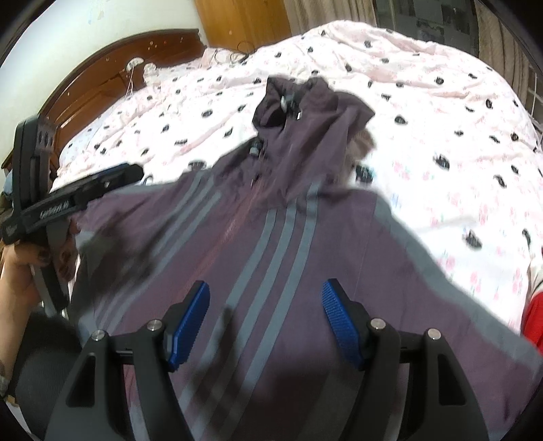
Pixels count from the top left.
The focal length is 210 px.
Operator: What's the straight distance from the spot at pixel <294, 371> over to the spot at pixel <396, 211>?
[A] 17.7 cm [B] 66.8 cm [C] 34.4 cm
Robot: [A] 17.7 cm
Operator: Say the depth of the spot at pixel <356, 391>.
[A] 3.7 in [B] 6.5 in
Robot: [A] 3.7 in
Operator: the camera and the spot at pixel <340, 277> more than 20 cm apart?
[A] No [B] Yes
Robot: [A] No
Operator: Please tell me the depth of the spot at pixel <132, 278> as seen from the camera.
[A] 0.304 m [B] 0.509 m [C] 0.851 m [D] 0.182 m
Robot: [D] 0.182 m
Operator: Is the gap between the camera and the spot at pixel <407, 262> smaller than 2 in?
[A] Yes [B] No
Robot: [B] No
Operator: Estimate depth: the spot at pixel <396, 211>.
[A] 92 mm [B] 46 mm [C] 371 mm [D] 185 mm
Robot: [D] 185 mm
